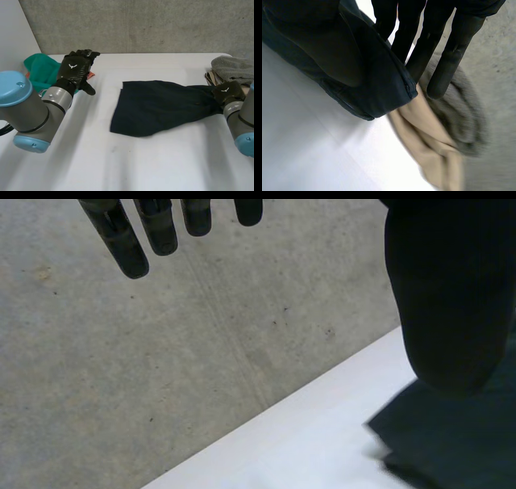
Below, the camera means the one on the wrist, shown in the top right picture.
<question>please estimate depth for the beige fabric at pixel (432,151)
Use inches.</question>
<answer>approx. 10.2 inches</answer>
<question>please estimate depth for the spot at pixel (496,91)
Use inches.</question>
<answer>approx. 23.9 inches</answer>
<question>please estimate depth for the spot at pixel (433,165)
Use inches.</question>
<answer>approx. 10.2 inches</answer>
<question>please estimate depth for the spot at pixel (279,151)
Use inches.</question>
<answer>approx. 4.9 inches</answer>
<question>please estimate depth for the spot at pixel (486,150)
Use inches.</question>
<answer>approx. 29.1 inches</answer>
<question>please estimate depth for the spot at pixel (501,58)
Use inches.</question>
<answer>approx. 21.9 inches</answer>
